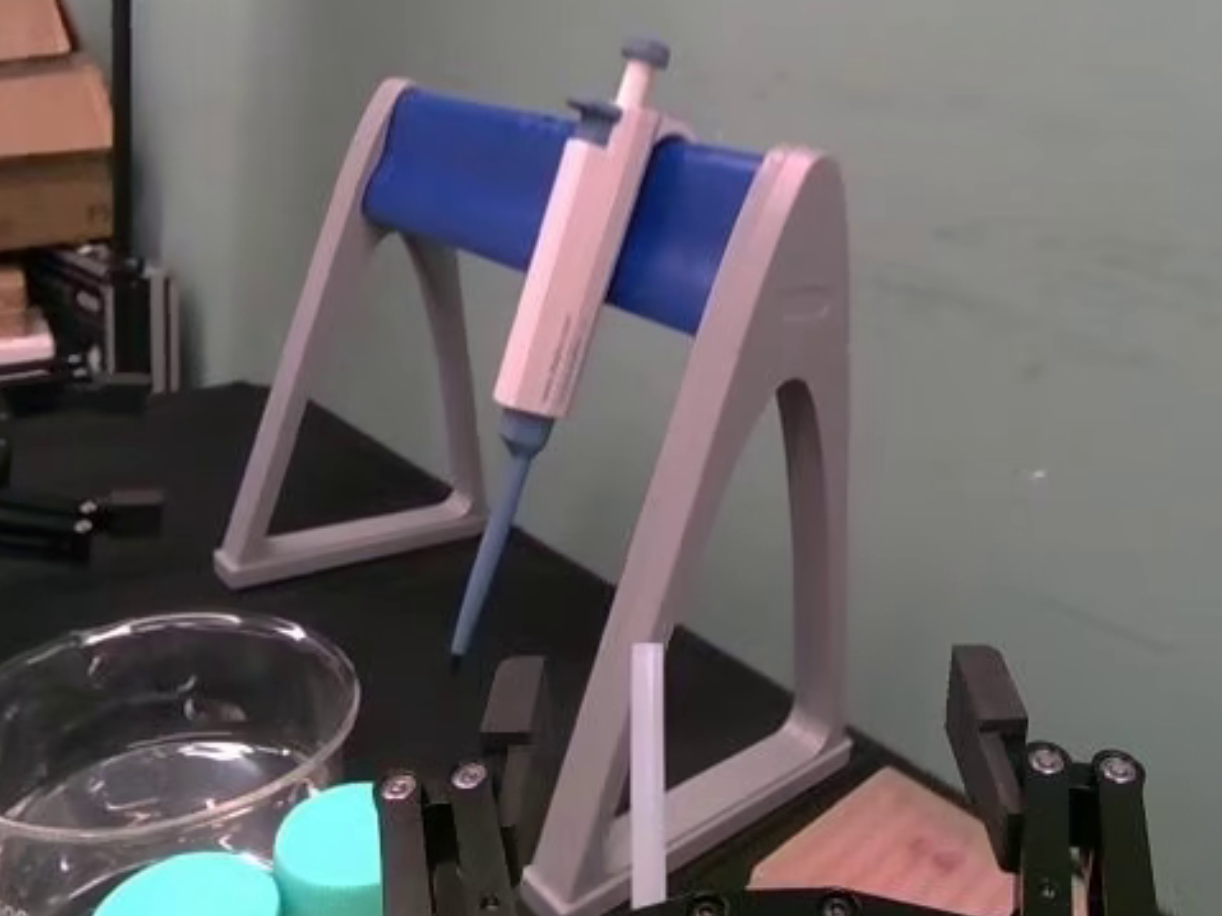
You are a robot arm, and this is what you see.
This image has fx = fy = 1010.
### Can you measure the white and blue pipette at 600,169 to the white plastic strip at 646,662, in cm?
approximately 20.6 centimeters

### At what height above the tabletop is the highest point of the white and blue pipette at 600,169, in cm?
approximately 27.7 centimeters

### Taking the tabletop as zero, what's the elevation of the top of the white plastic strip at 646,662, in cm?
approximately 17.7 centimeters

